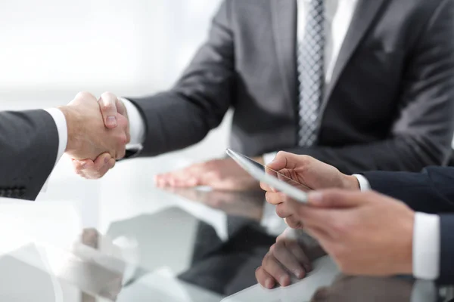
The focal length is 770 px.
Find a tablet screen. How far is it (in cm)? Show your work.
Position in the image: (270, 171)
Edge pixels: (228, 152), (309, 190)
Apparent size = √((309 − 228)² + (190 − 152)²) = 89 px
Actual size ≈ 10.9 cm
Depth = focal length × actual size / apparent size = 770 × 10.9 / 89 = 94.3 cm
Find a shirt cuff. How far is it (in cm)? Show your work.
Position in the image: (61, 136)
Edge pixels: (45, 191), (60, 110)
Apparent size = √((60 − 45)² + (191 − 110)²) = 82 px
Actual size ≈ 11.8 cm
Depth = focal length × actual size / apparent size = 770 × 11.8 / 82 = 110.8 cm
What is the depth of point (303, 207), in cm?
74.5
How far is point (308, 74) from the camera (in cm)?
141.1
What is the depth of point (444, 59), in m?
1.360
